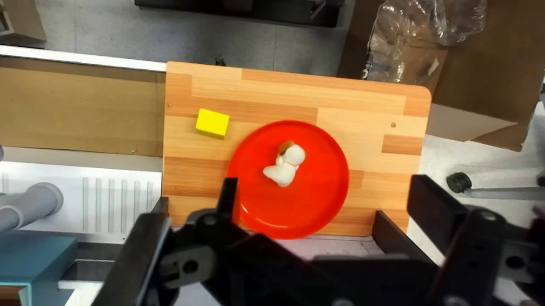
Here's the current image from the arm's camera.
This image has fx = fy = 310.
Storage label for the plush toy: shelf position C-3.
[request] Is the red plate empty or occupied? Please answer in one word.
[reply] Occupied
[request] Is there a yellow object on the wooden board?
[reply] Yes, there is a yellow block on the wooden board.
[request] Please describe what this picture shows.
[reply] A robot gripper is positioned above a wooden board that holds a yellow block and a red plate with a small white and brown toy on it, with cardboard boxes nearby.
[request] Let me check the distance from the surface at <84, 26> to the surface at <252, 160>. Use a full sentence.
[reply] As the crow flies, the surface at <84, 26> to the surface at <252, 160> is 0.828 meters.
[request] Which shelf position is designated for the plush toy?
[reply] The designated shelf position for the plush toy is C-3.
